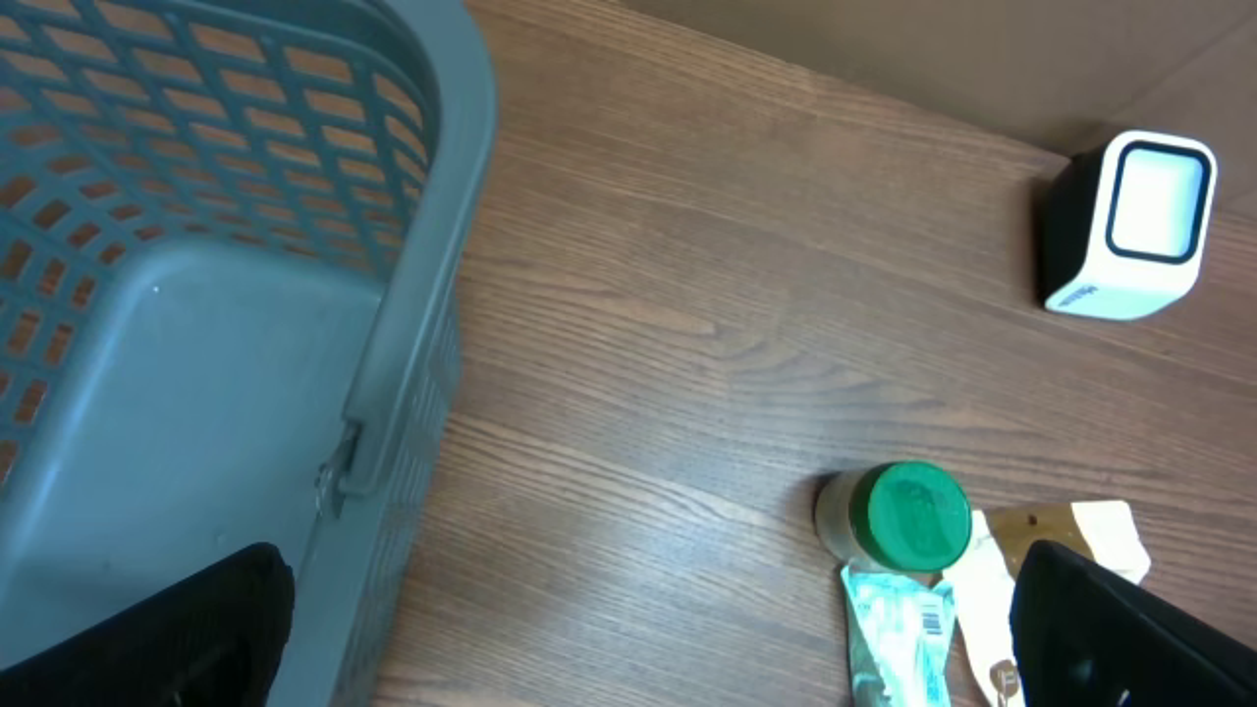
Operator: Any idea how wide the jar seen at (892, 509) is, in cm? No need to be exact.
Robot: 6 cm.
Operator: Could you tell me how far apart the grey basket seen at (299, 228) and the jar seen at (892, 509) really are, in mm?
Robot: 397 mm.
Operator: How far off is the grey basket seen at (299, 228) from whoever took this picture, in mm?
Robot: 391 mm.
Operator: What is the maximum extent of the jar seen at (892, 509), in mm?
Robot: 97 mm.
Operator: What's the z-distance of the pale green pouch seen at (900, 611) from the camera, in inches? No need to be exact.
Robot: 17 in.
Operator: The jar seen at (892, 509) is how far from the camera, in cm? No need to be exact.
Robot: 38 cm.
